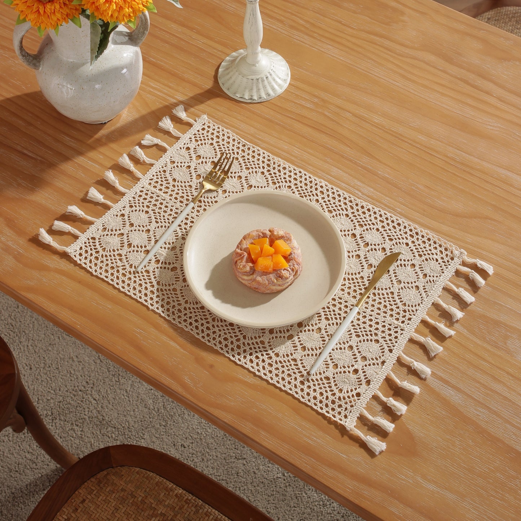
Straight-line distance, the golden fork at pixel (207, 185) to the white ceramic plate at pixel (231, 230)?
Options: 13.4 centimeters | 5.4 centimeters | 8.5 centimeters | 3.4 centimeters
8.5 centimeters
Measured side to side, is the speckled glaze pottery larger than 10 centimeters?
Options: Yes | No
Yes
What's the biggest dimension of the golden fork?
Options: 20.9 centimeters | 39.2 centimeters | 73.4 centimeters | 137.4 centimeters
20.9 centimeters
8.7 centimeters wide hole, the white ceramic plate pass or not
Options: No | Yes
No
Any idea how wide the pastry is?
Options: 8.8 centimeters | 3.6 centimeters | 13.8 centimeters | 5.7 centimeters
8.8 centimeters
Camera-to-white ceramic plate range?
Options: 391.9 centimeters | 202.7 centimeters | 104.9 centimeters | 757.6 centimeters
104.9 centimeters
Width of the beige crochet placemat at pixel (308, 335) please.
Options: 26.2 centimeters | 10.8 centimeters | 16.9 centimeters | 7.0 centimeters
26.2 centimeters
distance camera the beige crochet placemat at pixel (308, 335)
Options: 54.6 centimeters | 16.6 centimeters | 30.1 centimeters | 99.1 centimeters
99.1 centimeters
